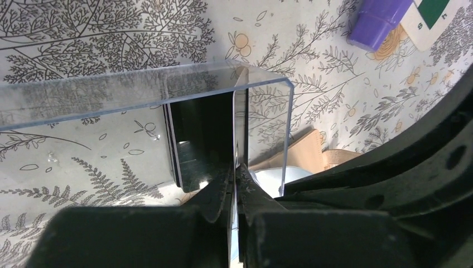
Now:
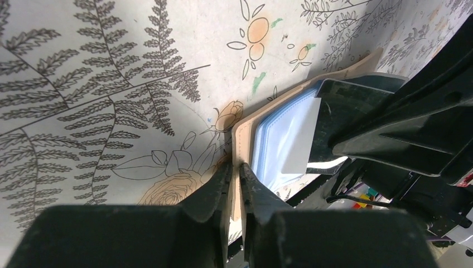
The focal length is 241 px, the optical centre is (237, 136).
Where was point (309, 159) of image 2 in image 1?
hidden
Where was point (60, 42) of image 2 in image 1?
[87, 192]
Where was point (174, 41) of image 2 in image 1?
[138, 178]
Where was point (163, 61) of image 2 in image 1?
[135, 187]
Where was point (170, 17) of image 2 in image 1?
[133, 170]
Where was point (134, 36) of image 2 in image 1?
[117, 182]
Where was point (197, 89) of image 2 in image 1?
[159, 193]
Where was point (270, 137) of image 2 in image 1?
hidden
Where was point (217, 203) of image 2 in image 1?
on the gripper
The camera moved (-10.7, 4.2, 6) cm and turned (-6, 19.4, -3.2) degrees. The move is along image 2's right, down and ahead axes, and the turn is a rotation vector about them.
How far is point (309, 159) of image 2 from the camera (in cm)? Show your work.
In image 1: hidden, so can't triangulate
Depth: about 20.2 cm
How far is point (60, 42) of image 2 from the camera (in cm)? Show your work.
In image 1: (87, 192)
Lens distortion: small
With the camera's turn undone = (87, 192) rotated by (6, -19.4, 3.2) degrees = (-62, 167)
Shift in y = 167 - 42 = 125 px
Pixels from centre = 167 - 136 = 31 px
Depth = (focal length * move down - pixels from centre * move ahead) / shift = (241 * 4.2 - 31 * 6) / 125 = (1012.2 - 186) / 125 = 826.2 / 125 = 6.6 cm
